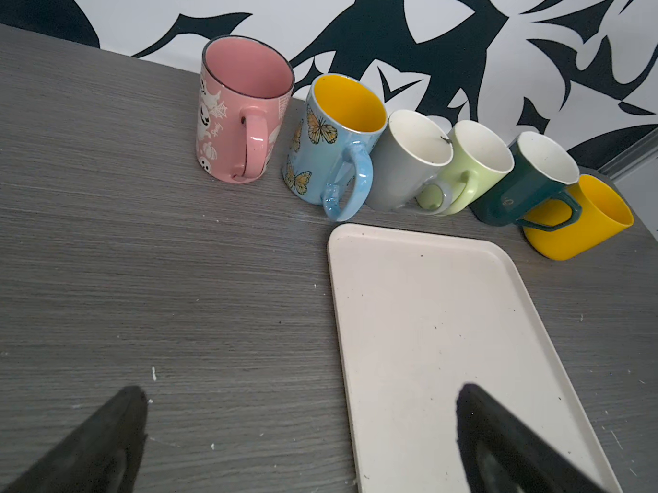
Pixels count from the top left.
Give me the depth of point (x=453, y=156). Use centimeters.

39.3

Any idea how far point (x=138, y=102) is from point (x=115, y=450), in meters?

0.392

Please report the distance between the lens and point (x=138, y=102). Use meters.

0.358

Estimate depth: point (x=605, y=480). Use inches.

14.4

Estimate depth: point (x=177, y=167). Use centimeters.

33.6

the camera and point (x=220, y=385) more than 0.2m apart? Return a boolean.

true

